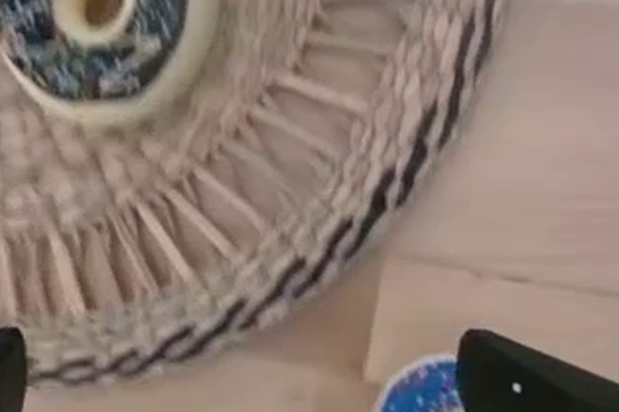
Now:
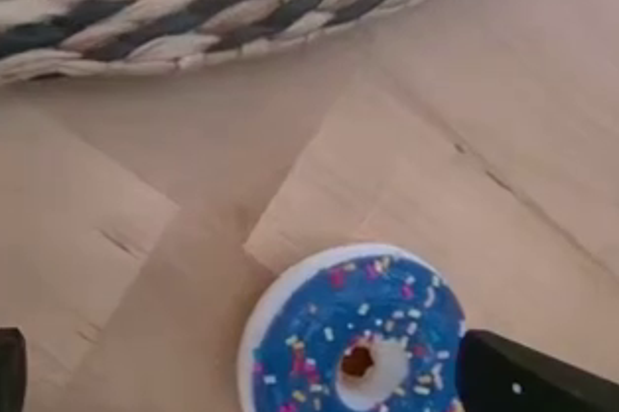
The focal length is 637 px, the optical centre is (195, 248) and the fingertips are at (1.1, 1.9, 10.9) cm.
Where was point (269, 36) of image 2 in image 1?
[313, 285]
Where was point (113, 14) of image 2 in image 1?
[242, 309]
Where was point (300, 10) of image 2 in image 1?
[324, 266]
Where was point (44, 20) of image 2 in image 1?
[218, 324]
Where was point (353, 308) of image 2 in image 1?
[426, 392]
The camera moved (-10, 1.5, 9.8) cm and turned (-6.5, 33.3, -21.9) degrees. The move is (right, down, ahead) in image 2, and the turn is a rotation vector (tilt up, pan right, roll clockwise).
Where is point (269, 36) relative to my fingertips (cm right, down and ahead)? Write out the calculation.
Match in image 1: (313, 285)
Lens distortion: small
Without the rotation = (313, 285) rotated by (6.5, -33.3, 21.9) degrees = (-73, 181)
Shift in x = -73 - 269 = -342 px
Pixels from centre = -73 - 195 = -268 px
Depth = (focal length * move right - pixels from centre * move ahead) / shift = (637 * (-10) - (-268) * 9.8) / (-342) = (-6370 - (-2626.4)) / (-342) = -3743.6 / (-342) = 10.9 cm
Right of the camera = (x - centre x) * depth / focal length = (269 - 195) * 10.9 / 637 = 1.3 cm
Down from the camera = (y - centre y) * depth / focal length = (36 - 248) * 10.9 / 637 = -3.6 cm
From the fingertips = (right, down, depth) - fingertips = (1.3, -3.6, 10.9) - (1.1, 1.9, 10.9) = (0.2, -5.5, 0.0) cm
Would the fingertips close on that exact spot? no
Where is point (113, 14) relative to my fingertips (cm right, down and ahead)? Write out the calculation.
Match in image 1: (242, 309)
Lens distortion: small
Without the rotation = (242, 309) rotated by (6.5, -33.3, 21.9) degrees = (-165, 176)
Shift in x = -165 - 113 = -278 px
Pixels from centre = -165 - 195 = -360 px
Depth = (focal length * move right - pixels from centre * move ahead) / shift = (637 * (-10) - (-360) * 9.8) / (-278) = (-6370 - (-3528)) / (-278) = -2842 / (-278) = 10.2 cm
Right of the camera = (x - centre x) * depth / focal length = (113 - 195) * 10.2 / 637 = -1.3 cm
Down from the camera = (y - centre y) * depth / focal length = (14 - 248) * 10.2 / 637 = -3.7 cm
From the fingertips = (right, down, depth) - fingertips = (-1.3, -3.7, 10.2) - (1.1, 1.9, 10.9) = (-2.4, -5.6, -0.7) cm
Would the fingertips close on that exact spot? no
